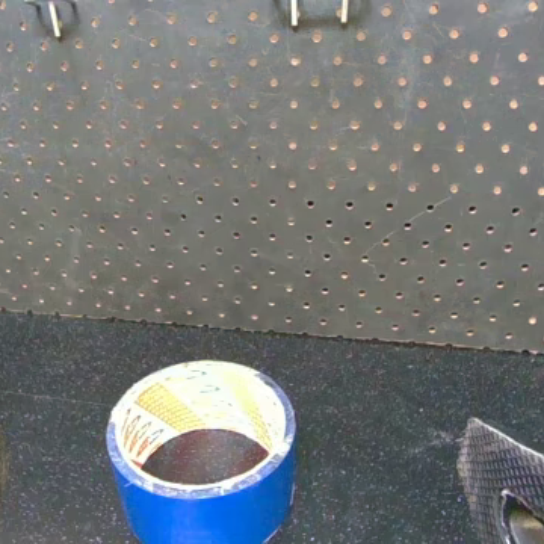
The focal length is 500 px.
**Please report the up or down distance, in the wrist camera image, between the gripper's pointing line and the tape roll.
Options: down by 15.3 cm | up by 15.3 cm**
down by 15.3 cm

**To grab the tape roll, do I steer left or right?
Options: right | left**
left

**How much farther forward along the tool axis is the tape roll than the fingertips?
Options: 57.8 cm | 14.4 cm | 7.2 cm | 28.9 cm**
14.4 cm

